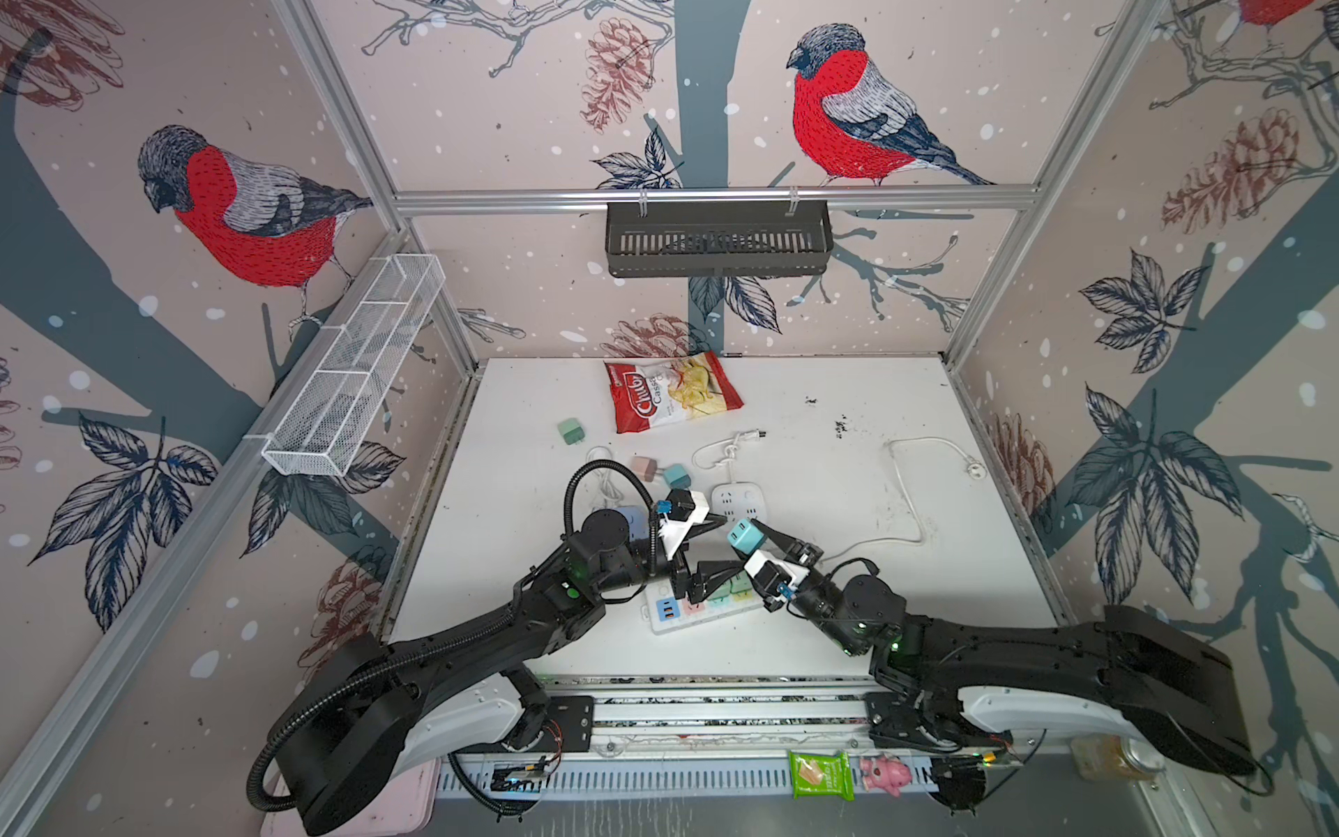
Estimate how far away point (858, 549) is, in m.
0.921
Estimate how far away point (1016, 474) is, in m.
1.044
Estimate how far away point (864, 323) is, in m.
1.213
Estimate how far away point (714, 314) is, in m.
1.191
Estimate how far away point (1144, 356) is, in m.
0.714
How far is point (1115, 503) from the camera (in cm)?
78.4
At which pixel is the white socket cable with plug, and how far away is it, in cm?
(710, 455), 105.4 cm
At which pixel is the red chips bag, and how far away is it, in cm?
(644, 394), 109.9 cm
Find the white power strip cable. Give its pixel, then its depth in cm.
(976, 470), 100.5 cm
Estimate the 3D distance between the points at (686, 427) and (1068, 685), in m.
0.747
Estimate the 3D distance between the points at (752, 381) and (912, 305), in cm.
40.5
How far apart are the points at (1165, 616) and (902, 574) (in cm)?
34.8
